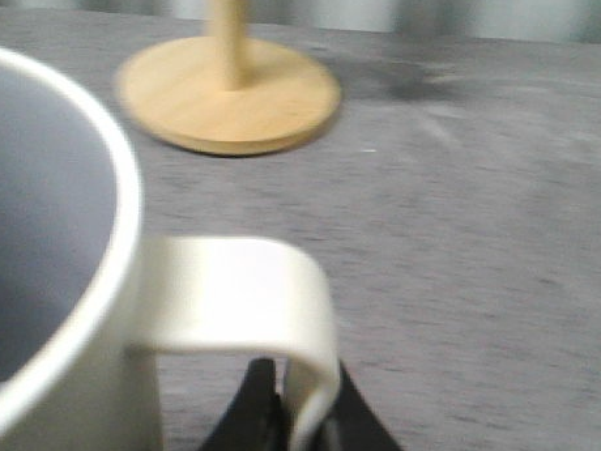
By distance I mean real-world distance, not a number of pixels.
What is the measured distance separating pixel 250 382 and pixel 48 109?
0.05 metres

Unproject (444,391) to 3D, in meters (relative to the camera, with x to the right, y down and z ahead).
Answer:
(0.052, 0.060, 0.233)

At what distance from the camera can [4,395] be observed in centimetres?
6.0

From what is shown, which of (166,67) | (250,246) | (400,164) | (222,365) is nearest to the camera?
(250,246)

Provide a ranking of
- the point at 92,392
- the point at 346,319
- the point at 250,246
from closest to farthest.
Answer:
the point at 92,392 < the point at 250,246 < the point at 346,319

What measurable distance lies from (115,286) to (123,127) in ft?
1.03

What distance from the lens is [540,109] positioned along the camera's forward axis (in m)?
0.41

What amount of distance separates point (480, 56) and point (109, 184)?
424 millimetres

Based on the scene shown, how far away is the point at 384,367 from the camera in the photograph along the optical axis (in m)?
0.24

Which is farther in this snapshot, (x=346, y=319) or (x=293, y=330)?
(x=346, y=319)

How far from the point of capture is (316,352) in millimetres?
82

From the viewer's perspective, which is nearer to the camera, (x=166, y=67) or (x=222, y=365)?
(x=222, y=365)

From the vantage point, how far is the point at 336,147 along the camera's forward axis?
0.36 m

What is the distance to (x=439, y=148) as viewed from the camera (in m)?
0.37

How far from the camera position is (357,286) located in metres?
0.27

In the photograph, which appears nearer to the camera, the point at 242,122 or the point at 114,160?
the point at 114,160

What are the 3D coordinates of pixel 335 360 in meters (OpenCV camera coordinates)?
(0.005, 0.018, 0.085)

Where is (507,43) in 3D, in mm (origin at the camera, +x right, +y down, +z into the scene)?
(156, -136, 490)

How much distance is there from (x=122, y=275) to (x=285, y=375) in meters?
0.04

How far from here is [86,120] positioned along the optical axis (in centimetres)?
9.2

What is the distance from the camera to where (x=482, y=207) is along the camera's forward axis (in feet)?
1.06

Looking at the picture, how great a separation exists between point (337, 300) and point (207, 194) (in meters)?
0.09

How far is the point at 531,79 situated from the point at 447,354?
0.869 feet
